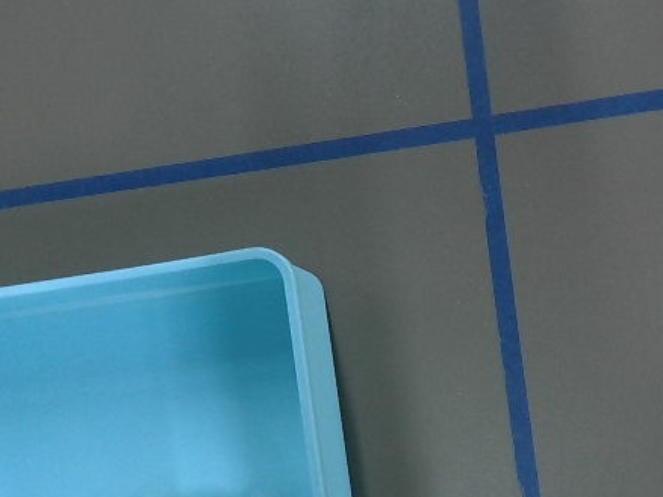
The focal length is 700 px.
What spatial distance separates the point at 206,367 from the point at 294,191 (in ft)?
0.35

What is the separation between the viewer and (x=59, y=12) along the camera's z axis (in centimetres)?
41.0

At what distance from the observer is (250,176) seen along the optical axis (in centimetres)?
38.9

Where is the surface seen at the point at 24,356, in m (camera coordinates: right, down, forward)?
(-0.174, 0.062, 0.403)

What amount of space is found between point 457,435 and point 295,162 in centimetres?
17.1

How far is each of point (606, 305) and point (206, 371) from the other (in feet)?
0.71

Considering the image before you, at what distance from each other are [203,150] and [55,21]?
0.382 feet

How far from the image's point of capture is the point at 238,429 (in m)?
0.38

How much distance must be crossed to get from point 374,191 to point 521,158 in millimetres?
80

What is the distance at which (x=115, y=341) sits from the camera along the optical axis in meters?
0.40

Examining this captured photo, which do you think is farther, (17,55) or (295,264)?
(17,55)

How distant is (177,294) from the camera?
1.279 ft

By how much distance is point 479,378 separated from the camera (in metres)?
0.36

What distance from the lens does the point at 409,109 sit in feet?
1.23

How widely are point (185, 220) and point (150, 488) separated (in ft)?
0.49

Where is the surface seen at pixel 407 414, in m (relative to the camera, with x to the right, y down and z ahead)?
(0.041, 0.089, 0.371)

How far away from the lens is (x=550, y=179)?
0.36 metres

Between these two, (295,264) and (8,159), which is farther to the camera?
(8,159)

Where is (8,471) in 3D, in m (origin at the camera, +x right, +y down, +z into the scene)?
(-0.184, 0.127, 0.402)

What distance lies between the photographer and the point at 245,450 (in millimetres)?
380

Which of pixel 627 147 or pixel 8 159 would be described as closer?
pixel 627 147
